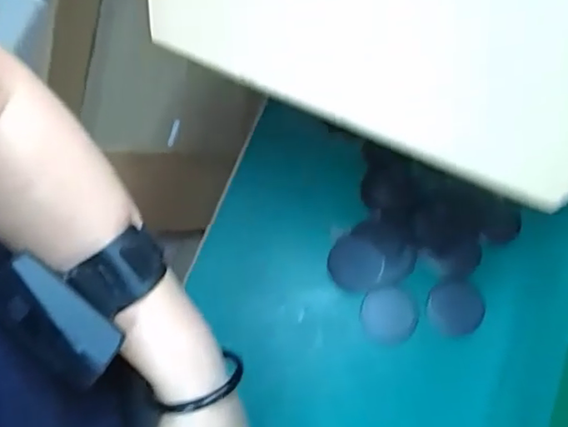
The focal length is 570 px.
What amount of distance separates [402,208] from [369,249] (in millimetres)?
53

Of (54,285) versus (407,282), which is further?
(407,282)

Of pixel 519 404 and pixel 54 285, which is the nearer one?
pixel 54 285

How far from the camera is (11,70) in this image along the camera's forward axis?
0.957ft

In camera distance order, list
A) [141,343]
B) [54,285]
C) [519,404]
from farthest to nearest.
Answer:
[519,404] → [141,343] → [54,285]

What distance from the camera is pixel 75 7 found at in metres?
1.141

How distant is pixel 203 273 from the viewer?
0.557 metres

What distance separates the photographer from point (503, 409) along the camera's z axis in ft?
1.695

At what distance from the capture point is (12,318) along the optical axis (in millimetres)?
277

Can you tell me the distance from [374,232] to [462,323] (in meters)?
0.117

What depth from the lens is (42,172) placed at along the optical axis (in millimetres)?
295

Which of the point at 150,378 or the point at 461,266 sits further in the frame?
the point at 461,266

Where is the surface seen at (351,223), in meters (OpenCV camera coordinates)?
(0.066, 0.009, 0.551)

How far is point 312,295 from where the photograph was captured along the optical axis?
0.540m

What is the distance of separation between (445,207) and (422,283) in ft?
0.246

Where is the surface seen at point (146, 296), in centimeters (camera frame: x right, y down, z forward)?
(-7.8, 4.7, 32.3)

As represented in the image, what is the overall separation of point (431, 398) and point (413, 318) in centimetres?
7.8

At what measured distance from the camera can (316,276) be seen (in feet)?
1.782

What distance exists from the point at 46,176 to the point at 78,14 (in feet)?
3.195

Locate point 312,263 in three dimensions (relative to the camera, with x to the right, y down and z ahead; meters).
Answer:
(0.028, 0.048, 0.548)

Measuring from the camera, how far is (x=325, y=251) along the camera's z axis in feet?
1.800

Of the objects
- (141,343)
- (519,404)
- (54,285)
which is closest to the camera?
(54,285)

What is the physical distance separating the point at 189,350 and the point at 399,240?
0.272m
